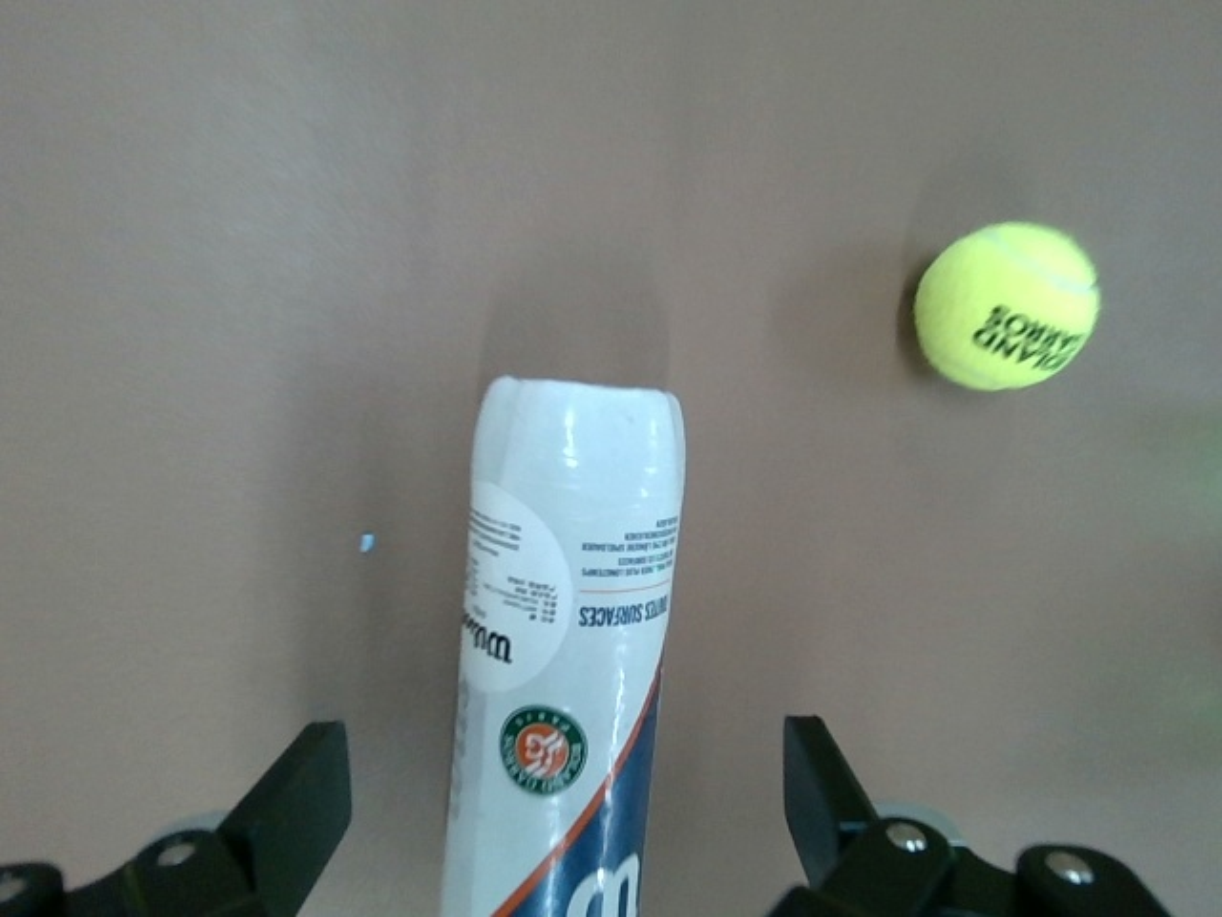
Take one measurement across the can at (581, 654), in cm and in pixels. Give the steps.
Actual size ≈ 6.9 cm
Opposite edges: (460, 645), (662, 660)
Apparent size = √((662 − 460)² + (660 − 645)²) = 203 px
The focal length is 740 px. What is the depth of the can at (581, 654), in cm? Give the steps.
Distance = focal length × actual size ÷ apparent size = 740 × 6.9 ÷ 203 = 25.2 cm
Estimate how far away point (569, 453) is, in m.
0.230
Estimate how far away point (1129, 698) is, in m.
0.405
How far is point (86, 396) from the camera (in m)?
0.248
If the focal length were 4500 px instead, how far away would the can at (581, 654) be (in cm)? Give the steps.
Distance = focal length × actual size ÷ apparent size = 4500 × 6.9 ÷ 203 = 153.0 cm
